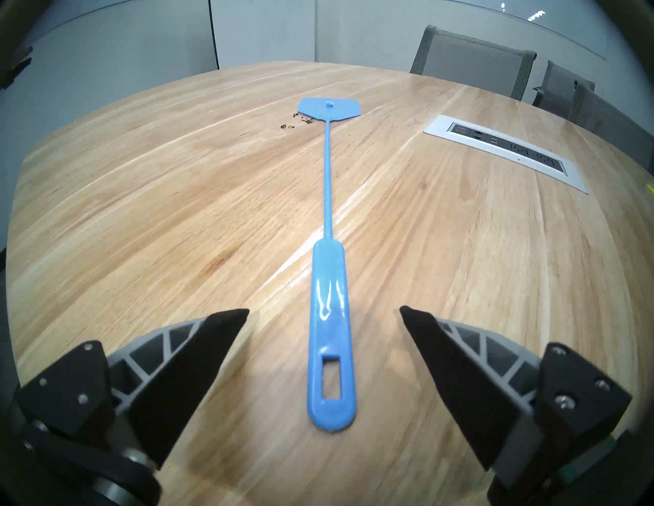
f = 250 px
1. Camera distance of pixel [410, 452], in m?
From the viewpoint of this photo, pixel [410, 452] is 0.092 metres away.
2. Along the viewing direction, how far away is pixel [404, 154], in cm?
Pixel [404, 154] lies at roughly 29.0 centimetres from the camera.
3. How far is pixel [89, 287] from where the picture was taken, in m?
In this image, the depth of pixel [89, 287] is roughly 0.144 metres.
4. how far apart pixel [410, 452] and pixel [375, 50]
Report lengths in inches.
Straight-line distance, pixel [410, 452] to pixel [375, 50]: 120.7 inches.
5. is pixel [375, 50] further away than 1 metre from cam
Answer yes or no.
yes
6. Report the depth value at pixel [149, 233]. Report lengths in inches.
The camera sees pixel [149, 233] at a depth of 7.2 inches.
